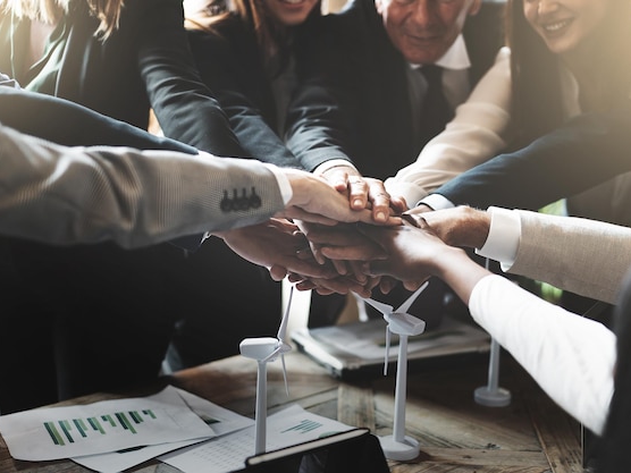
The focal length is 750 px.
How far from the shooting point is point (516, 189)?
61.9 inches

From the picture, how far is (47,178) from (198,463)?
0.49 metres

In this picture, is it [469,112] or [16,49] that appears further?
[469,112]

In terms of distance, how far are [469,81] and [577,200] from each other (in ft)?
1.18

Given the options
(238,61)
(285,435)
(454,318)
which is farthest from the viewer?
(454,318)

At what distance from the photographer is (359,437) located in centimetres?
91

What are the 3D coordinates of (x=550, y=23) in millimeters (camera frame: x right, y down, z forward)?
(511, -463, 1623)

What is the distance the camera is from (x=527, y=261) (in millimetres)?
1257

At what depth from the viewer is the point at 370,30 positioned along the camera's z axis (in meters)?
1.59

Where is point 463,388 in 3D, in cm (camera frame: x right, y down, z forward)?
(29, 29, 145)

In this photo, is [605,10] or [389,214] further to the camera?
[605,10]

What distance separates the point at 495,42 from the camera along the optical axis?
5.53ft

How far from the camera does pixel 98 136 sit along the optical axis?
1255 millimetres

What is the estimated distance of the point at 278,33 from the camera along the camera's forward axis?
58.9 inches

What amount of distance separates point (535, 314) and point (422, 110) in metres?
0.83

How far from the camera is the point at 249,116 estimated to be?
1.46m

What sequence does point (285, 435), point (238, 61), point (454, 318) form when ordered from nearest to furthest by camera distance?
point (285, 435)
point (238, 61)
point (454, 318)

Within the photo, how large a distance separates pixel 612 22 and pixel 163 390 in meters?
1.20

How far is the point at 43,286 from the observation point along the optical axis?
4.57 feet

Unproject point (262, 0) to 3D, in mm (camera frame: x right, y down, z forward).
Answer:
(-102, -457, 1459)

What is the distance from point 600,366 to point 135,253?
3.03 ft

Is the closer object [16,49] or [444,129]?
[16,49]

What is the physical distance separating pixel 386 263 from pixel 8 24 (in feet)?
2.53
